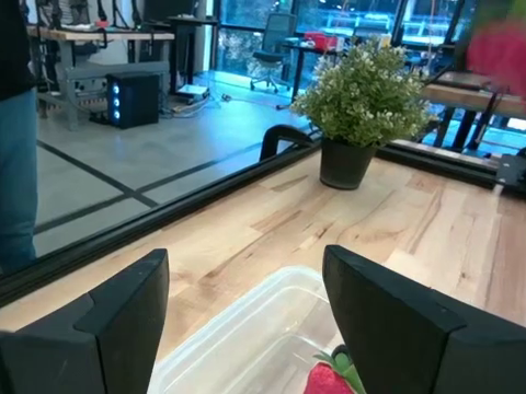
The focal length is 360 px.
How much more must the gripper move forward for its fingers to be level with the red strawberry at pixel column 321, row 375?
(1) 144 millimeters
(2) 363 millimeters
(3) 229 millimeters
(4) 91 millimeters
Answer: 4
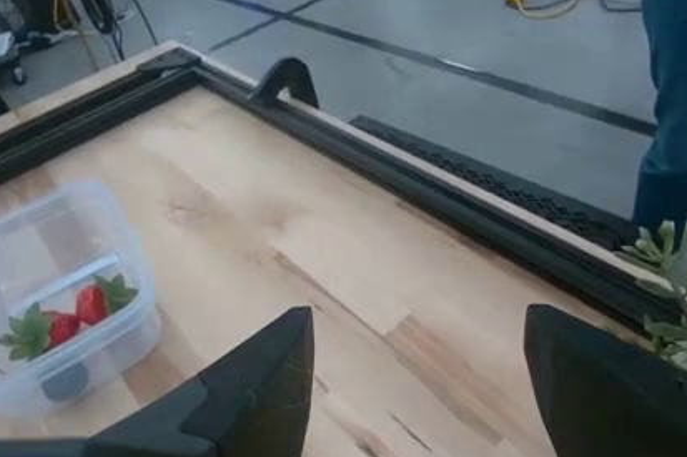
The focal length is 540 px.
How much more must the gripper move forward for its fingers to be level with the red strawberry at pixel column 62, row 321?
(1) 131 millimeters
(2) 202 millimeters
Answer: 2
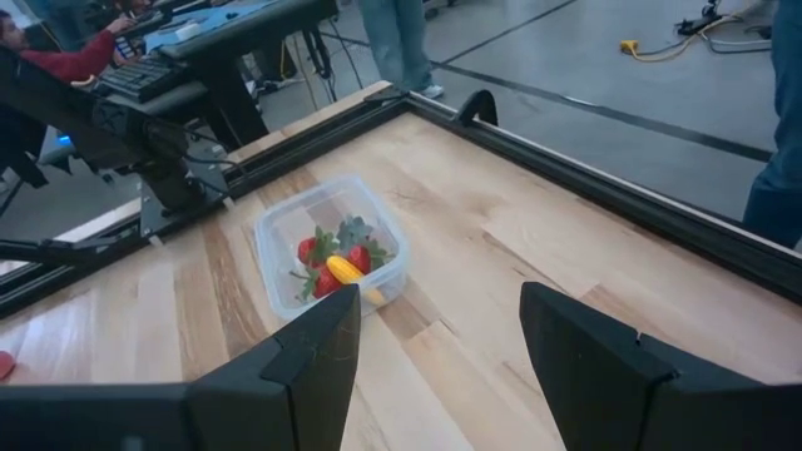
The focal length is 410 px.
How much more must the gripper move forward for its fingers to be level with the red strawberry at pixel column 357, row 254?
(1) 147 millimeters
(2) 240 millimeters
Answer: 2
